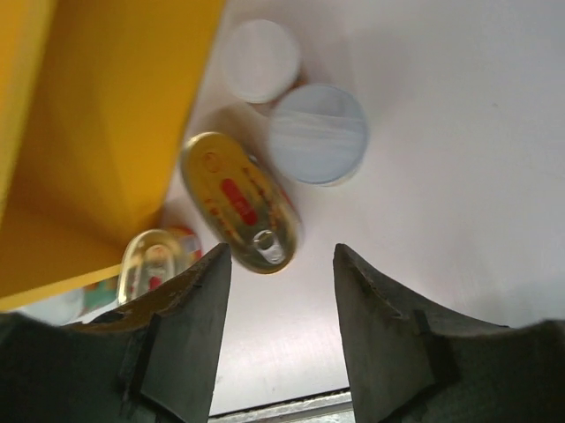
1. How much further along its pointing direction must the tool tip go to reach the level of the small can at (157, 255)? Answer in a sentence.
Ignoring sideways offset, the small can at (157, 255) is ahead of the fingertips along the approach axis by 3.8 inches.
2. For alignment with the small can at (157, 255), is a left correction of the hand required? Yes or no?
yes
